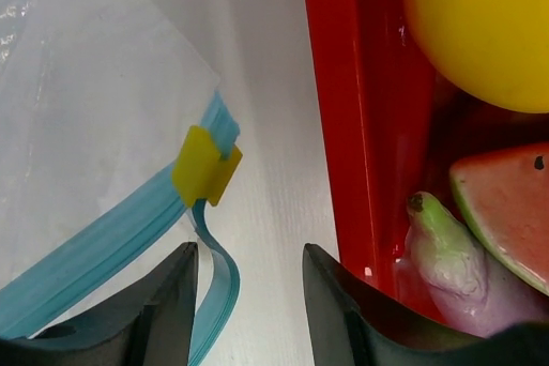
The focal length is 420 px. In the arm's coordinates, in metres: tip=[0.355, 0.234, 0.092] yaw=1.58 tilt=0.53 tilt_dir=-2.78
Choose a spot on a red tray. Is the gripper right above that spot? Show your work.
Red tray: at (393, 143)
Spot straight below the gripper: (279, 181)
Error right in the picture ~ 0.048 m
Error up in the picture ~ 0.035 m
Picture right, in the arm's axes = (cos(yaw), sin(yaw)) = (cos(1.58), sin(1.58)) = (-0.009, 1.000)
Picture up, in the arm's axes = (-sin(yaw), cos(yaw)) = (-1.000, -0.009)
Move = error right * picture right + error up * picture up = 0.048 * (-0.009, 1.000) + 0.035 * (-1.000, -0.009) = (-0.035, 0.048) m
Goal = tip + move = (0.355, 0.234) + (-0.035, 0.048) = (0.320, 0.282) m
Distance to move = sqrt((-0.035)**2 + 0.048**2) = 0.059 m
Lined up (within 0.02 m)? 0.059 >= 0.02, so no
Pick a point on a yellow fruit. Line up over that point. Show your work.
Yellow fruit: at (498, 8)
Spot straight below the gripper: (279, 181)
Error right in the picture ~ 0.065 m
Error up in the picture ~ 0.078 m
Picture right, in the arm's axes = (cos(yaw), sin(yaw)) = (cos(1.58), sin(1.58)) = (-0.009, 1.000)
Picture up, in the arm's axes = (-sin(yaw), cos(yaw)) = (-1.000, -0.009)
Move = error right * picture right + error up * picture up = 0.065 * (-0.009, 1.000) + 0.078 * (-1.000, -0.009) = (-0.079, 0.064) m
Goal = tip + move = (0.355, 0.234) + (-0.079, 0.064) = (0.276, 0.298) m
Distance to move = sqrt((-0.079)**2 + 0.064**2) = 0.102 m
Lined up before the move (within 0.02 m)? 0.102 >= 0.02, so no
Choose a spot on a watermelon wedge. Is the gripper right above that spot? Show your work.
Watermelon wedge: at (523, 197)
Spot straight below the gripper: (279, 181)
Error right in the picture ~ 0.090 m
Error up in the picture ~ 0.022 m, after correcting for the viewing angle (in raw pixels, the point is below the landing spot)
Picture right, in the arm's axes = (cos(yaw), sin(yaw)) = (cos(1.58), sin(1.58)) = (-0.009, 1.000)
Picture up, in the arm's axes = (-sin(yaw), cos(yaw)) = (-1.000, -0.009)
Move = error right * picture right + error up * picture up = 0.090 * (-0.009, 1.000) + 0.022 * (-1.000, -0.009) = (-0.023, 0.090) m
Goal = tip + move = (0.355, 0.234) + (-0.023, 0.090) = (0.332, 0.324) m
Distance to move = sqrt((-0.023)**2 + 0.090**2) = 0.093 m
Lined up (within 0.02 m)? 0.093 >= 0.02, so no
